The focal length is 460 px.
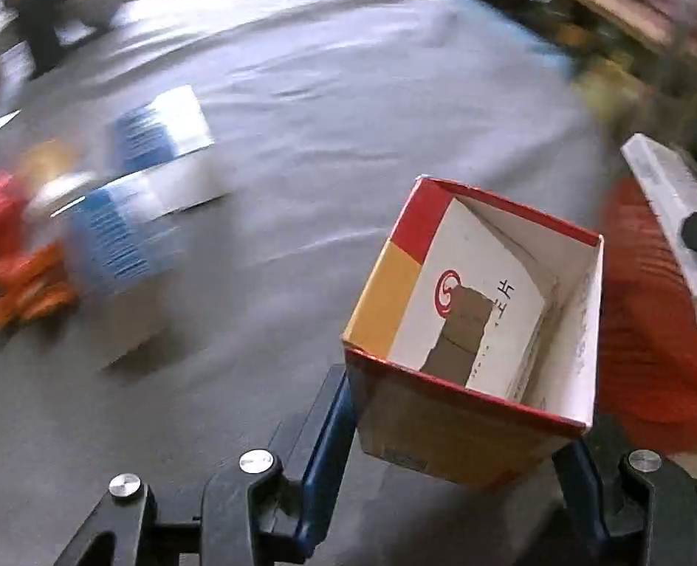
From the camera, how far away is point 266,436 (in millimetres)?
193

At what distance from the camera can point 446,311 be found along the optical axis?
91mm

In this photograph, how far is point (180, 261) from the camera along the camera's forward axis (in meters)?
0.252

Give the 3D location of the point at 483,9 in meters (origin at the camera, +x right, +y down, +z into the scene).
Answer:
(0.144, -0.322, 0.445)

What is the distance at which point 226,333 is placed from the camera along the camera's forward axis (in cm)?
22.4

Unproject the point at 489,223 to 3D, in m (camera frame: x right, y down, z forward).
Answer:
(0.032, -0.014, 0.101)

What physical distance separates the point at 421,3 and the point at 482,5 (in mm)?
83

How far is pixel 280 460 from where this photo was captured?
84 mm

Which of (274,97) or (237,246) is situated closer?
(237,246)

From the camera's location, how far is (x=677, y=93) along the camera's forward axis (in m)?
0.481

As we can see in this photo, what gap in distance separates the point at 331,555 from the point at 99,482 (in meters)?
0.115

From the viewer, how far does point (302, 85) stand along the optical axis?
34.8 cm

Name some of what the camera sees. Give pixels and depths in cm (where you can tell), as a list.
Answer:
- red basket (689, 365): 23.1 cm
- dark cup (39, 26)
- grey table (335, 85): 34.6 cm
- white box (682, 210): 17.7 cm

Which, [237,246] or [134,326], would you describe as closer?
[134,326]

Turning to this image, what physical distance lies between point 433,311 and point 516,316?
0.068ft

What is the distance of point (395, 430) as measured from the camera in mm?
102

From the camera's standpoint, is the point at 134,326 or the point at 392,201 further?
the point at 392,201

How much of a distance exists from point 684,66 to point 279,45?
1.749 feet
